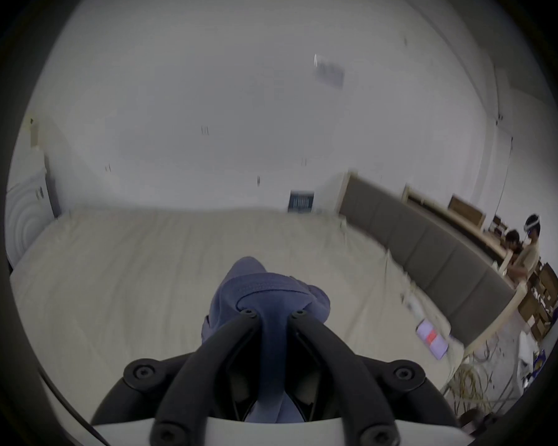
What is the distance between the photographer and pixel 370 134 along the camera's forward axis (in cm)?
104.5

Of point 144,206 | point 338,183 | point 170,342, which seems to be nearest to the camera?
point 170,342

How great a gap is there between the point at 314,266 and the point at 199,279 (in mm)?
400

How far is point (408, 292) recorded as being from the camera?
0.534 meters

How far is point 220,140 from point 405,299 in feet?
3.705

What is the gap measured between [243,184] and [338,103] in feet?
2.562

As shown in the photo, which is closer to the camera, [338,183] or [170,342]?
[170,342]

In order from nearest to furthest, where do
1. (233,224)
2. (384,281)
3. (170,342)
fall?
(170,342), (384,281), (233,224)

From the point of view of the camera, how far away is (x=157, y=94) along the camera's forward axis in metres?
0.606

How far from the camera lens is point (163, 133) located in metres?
0.729

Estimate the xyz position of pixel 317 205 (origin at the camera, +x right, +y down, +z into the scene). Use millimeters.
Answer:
(276, -127, 1229)

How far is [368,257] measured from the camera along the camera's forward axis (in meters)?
0.711

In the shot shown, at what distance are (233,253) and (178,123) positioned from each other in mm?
736

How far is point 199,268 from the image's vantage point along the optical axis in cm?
52.7

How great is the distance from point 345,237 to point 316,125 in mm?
670

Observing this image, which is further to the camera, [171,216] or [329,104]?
[329,104]

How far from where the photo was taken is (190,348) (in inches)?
11.94

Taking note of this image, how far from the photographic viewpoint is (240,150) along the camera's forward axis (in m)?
0.907

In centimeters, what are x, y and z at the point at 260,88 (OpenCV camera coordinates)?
(-9.4, -71.4, 75.6)

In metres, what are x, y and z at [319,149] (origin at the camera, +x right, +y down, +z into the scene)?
(0.255, -0.459, 1.023)

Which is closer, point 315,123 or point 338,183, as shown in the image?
point 315,123

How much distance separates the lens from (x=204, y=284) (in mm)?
478

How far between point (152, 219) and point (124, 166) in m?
0.410
